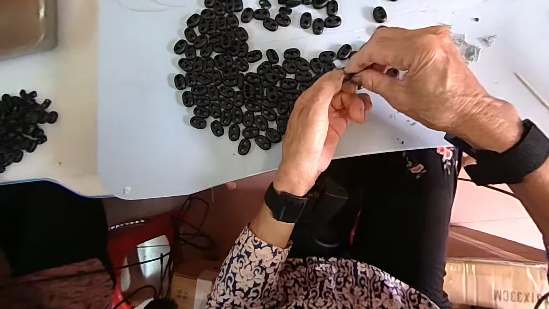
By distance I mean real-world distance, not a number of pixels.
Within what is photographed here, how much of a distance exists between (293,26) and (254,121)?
142 millimetres

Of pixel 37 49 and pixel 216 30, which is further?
pixel 37 49

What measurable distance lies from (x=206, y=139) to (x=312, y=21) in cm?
21.3

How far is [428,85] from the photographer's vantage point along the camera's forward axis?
0.212 metres

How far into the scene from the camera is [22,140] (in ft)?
1.373

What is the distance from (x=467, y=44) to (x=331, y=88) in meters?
0.203

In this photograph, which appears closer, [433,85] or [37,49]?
[433,85]

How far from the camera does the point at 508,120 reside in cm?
20.6

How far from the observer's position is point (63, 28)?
1.483 ft

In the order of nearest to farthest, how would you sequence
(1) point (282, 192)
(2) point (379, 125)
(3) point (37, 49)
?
(1) point (282, 192) → (2) point (379, 125) → (3) point (37, 49)

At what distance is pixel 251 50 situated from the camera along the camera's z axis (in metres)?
0.354

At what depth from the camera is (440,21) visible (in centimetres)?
33.2

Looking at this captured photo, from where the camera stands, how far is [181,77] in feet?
1.162

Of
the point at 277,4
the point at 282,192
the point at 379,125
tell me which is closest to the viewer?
the point at 282,192

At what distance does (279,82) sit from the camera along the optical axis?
344 mm

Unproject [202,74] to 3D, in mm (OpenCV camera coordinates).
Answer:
(-98, -110, 356)

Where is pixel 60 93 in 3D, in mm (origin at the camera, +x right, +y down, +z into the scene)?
(-372, -105, 452)

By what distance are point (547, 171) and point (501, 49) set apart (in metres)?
0.196

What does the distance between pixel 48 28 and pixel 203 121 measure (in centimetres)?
32.0

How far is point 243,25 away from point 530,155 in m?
0.339

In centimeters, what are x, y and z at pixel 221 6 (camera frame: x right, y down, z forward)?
(-7.4, -20.7, 36.4)

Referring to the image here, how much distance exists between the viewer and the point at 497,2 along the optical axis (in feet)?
1.061

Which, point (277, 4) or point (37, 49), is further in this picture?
point (37, 49)
